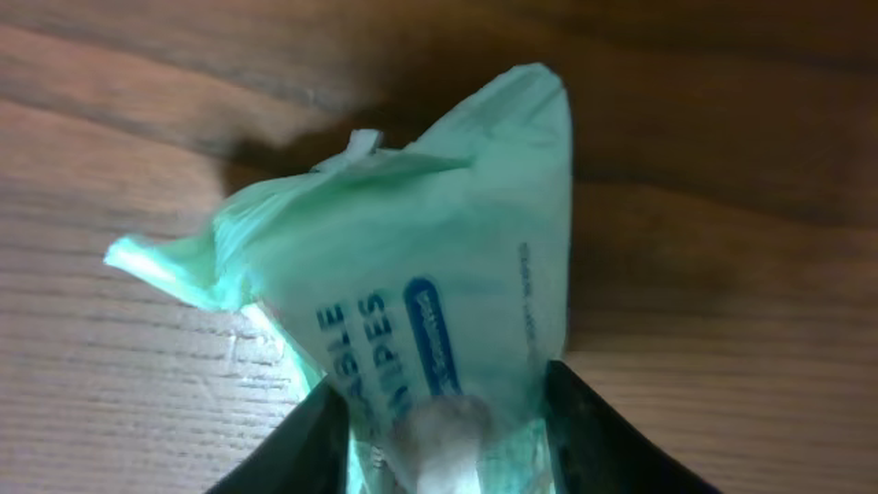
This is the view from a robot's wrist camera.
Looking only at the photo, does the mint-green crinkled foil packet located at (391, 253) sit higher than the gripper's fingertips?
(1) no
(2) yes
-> (2) yes
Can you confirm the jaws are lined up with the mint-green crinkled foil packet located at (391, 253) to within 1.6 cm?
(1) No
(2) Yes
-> (1) No
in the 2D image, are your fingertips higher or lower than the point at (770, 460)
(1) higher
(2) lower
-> (1) higher
